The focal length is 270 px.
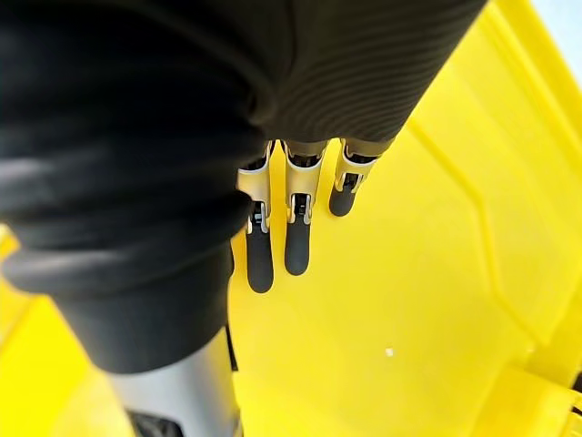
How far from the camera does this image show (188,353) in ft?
0.20

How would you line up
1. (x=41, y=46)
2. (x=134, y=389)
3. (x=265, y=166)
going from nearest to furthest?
(x=41, y=46) < (x=134, y=389) < (x=265, y=166)

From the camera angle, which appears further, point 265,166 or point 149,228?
point 265,166

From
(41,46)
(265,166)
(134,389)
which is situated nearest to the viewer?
(41,46)

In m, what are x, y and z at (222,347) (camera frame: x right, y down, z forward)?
(-0.015, 0.029, 0.069)

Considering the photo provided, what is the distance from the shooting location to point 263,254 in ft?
0.47

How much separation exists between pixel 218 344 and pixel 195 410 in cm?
1.5

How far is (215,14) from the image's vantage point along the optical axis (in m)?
0.04

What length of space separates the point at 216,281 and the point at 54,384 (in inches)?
5.63

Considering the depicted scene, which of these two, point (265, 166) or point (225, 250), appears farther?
point (265, 166)

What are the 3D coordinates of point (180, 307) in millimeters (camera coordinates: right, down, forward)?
(-21, 16, 56)

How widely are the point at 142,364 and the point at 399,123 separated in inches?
3.71

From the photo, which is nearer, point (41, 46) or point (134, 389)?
point (41, 46)

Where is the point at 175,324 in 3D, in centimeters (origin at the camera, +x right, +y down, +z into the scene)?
(-2.2, 1.9, 5.6)

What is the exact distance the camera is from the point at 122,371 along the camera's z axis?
57 millimetres

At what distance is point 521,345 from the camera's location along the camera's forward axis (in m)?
0.23

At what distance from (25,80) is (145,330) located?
0.04 m

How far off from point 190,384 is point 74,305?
0.098 ft

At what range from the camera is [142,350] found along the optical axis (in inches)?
2.20

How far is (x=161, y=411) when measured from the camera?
61 mm

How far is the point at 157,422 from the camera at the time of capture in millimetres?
61

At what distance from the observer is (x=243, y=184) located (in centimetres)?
12.5

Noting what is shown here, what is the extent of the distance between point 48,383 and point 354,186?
184 millimetres
